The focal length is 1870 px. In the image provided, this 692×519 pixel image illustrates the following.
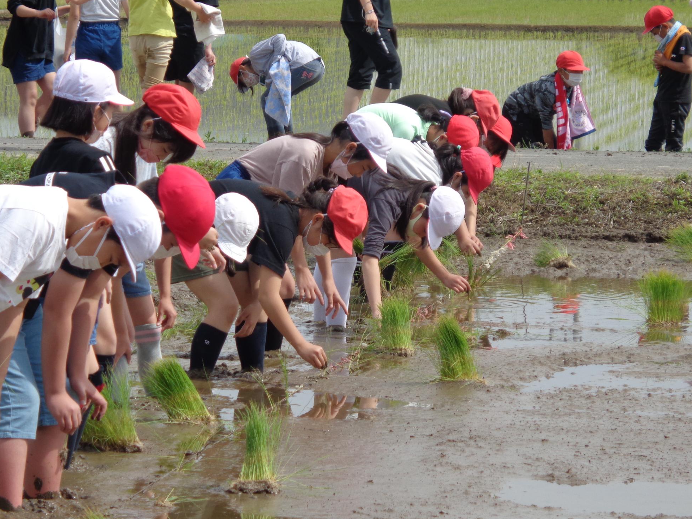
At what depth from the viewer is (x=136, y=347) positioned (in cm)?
843

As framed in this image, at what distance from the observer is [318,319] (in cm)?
1098

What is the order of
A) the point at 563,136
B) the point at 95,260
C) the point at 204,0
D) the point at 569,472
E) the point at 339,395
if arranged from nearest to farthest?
1. the point at 95,260
2. the point at 569,472
3. the point at 339,395
4. the point at 204,0
5. the point at 563,136

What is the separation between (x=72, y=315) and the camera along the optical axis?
19.1 feet

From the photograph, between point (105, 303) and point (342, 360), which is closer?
point (105, 303)

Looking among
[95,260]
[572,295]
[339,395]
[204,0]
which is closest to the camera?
[95,260]

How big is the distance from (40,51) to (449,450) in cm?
958

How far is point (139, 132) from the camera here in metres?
7.49

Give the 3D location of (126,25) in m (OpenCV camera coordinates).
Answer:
(-4.33, -4.63, 36.96)

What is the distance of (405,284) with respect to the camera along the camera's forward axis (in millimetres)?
12375

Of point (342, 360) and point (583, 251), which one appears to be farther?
point (583, 251)

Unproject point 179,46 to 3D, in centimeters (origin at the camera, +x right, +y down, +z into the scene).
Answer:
(-140, -180, 1577)

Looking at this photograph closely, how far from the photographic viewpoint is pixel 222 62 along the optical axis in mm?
29387

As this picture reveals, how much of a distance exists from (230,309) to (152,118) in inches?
52.8

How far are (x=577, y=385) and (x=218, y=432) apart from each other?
194 cm

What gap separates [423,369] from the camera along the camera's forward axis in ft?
30.1

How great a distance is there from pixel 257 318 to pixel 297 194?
840 mm

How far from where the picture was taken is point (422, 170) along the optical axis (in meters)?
11.0

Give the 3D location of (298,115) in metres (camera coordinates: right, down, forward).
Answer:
(-0.59, -1.79, 23.22)

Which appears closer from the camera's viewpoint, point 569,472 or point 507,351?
point 569,472

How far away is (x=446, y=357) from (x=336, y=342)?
5.78ft

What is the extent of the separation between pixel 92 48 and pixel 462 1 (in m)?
38.5

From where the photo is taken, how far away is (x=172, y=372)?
7457mm
